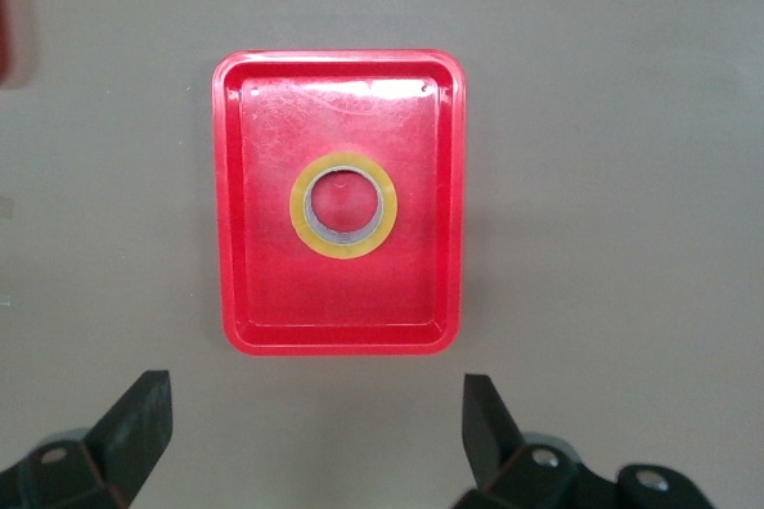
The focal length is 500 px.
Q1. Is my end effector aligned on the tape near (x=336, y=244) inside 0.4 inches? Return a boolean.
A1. False

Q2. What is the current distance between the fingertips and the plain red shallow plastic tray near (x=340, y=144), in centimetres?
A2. 41.2 centimetres

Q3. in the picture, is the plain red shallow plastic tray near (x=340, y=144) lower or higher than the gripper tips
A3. Higher

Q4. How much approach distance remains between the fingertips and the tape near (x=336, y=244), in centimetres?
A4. 35.9 centimetres

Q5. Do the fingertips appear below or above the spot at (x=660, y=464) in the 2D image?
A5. Above

